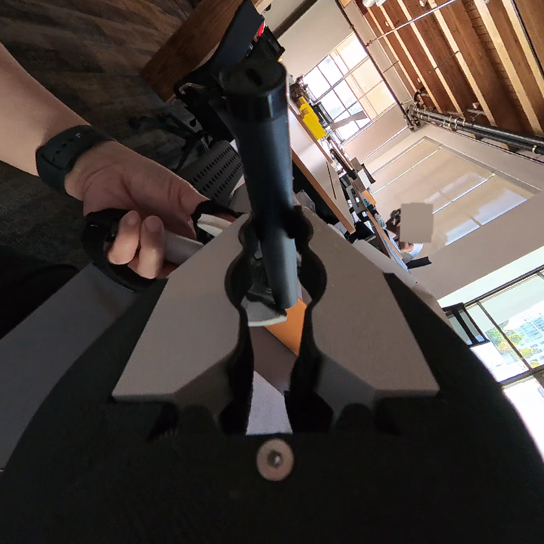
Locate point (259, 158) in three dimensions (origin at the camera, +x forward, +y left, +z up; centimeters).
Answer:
(9.7, 0.4, 3.7)

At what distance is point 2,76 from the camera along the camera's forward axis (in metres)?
0.231

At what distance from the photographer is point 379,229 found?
110.62 inches

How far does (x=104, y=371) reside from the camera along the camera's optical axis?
0.072m

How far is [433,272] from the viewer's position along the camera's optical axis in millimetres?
4770

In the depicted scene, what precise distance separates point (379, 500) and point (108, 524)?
0.126 feet

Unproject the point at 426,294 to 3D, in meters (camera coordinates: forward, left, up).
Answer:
(0.901, -0.444, -0.054)

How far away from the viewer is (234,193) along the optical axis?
0.677m

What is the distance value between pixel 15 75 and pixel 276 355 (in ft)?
1.493

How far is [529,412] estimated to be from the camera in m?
3.212

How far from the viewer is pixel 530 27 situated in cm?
304.1

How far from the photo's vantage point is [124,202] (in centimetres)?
24.3

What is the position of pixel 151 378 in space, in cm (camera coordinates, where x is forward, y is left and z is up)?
(7.0, 2.5, -2.2)

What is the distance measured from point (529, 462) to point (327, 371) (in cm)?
3.7

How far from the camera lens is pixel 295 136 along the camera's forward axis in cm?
184.1
